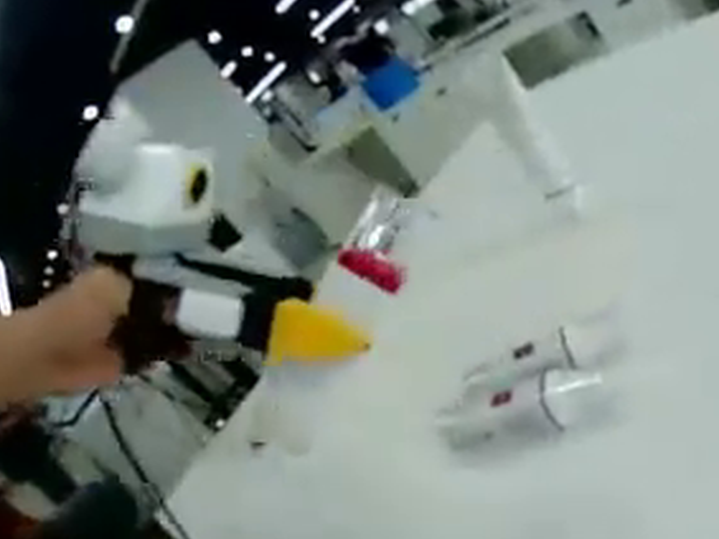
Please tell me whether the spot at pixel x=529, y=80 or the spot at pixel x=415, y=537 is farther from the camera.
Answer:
spot at pixel x=529, y=80
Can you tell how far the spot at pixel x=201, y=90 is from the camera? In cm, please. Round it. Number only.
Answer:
477
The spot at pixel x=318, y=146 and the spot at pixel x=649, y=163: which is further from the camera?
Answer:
spot at pixel x=318, y=146
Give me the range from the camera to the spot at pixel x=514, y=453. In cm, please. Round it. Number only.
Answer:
30
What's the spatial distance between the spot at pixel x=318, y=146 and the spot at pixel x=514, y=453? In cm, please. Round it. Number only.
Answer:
381
